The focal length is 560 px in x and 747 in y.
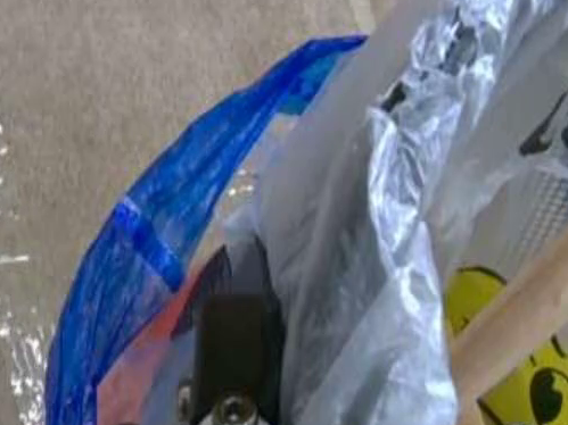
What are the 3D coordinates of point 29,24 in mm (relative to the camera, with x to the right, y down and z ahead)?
(-228, -126, 490)

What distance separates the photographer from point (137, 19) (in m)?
0.562

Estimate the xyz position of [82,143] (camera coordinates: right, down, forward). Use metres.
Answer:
(-0.178, -0.046, 0.484)

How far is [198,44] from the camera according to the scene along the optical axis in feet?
1.968

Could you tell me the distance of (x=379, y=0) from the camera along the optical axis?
32.83 inches

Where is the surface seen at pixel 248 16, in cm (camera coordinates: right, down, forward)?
(-4.2, -16.9, 66.0)

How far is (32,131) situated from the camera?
0.461 metres

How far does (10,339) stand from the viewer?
0.396m

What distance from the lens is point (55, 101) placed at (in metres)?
0.482

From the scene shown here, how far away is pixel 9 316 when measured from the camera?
15.75 inches

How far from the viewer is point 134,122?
52.3cm

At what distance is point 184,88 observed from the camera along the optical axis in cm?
57.0
